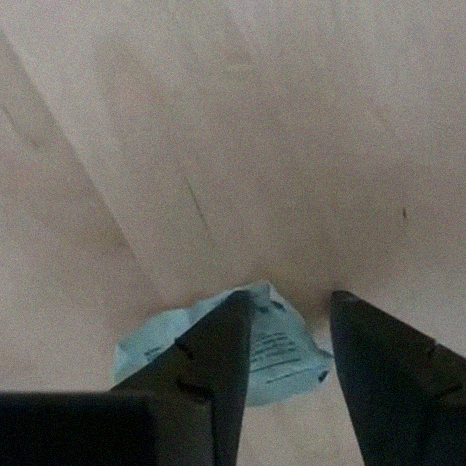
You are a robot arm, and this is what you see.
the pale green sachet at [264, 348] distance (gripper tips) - 1.4cm
